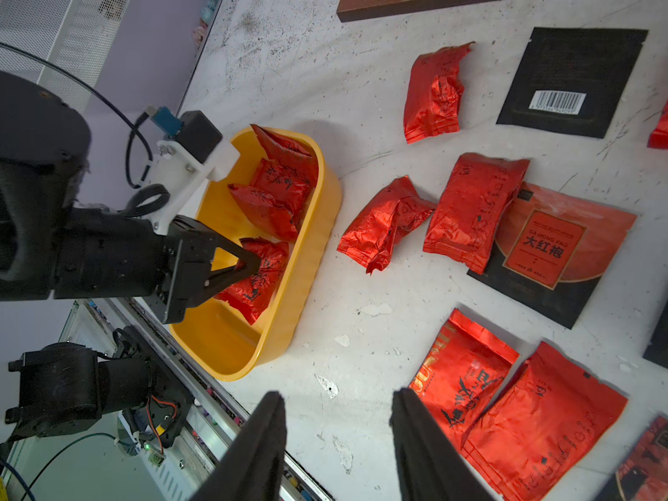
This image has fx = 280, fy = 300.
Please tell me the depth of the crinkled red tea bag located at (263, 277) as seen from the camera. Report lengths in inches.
About 12.3 in.

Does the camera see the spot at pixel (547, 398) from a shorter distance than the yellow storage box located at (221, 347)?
Yes

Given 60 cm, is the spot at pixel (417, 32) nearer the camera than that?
Yes

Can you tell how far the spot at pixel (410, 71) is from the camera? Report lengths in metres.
Depth: 0.311 m.

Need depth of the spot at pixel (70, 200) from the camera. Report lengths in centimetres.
It's about 14.4 cm away.

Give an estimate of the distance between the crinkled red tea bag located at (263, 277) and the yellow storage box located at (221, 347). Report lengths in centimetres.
They're about 9.4 cm apart.

